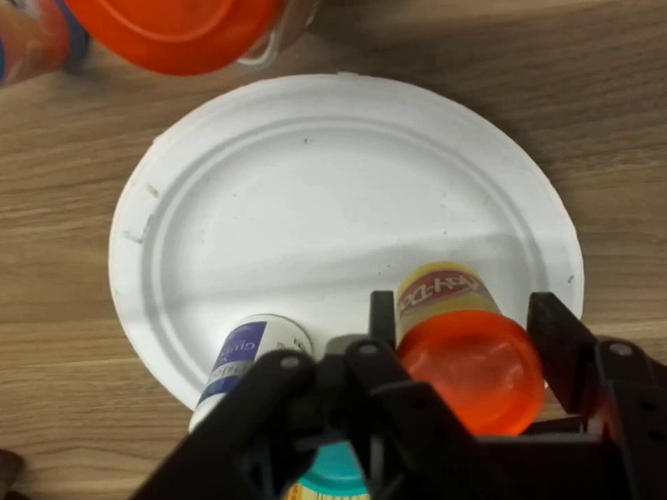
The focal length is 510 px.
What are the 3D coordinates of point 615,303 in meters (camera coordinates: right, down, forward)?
(0.140, 0.027, 0.243)

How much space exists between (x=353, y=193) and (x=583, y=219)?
105mm

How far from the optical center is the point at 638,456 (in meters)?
0.078

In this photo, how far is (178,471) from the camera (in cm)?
8.7

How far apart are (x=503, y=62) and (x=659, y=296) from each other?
0.141 m

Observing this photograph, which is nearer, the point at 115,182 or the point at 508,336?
the point at 508,336

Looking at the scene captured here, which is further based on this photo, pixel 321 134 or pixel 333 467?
pixel 333 467

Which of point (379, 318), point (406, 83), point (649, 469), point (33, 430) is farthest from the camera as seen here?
point (33, 430)

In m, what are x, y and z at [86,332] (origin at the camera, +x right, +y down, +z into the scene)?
(-0.135, 0.046, 0.292)

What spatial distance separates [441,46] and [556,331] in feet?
0.385

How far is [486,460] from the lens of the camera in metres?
0.077

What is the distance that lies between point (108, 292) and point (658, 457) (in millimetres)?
259

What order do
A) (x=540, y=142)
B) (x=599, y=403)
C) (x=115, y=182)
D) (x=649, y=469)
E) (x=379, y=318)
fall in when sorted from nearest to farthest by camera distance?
(x=649, y=469)
(x=599, y=403)
(x=379, y=318)
(x=540, y=142)
(x=115, y=182)

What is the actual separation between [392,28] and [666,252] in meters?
0.161

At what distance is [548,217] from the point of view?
20.1cm

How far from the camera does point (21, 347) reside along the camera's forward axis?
0.302 metres

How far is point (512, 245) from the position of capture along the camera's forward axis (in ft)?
0.735

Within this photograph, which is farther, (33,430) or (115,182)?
(33,430)

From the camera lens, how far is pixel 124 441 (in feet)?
1.105

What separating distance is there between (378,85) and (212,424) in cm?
13.3

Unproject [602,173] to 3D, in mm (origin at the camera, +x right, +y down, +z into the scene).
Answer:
(116, -33, 212)

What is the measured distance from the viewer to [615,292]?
0.240 m

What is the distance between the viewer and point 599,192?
0.710ft
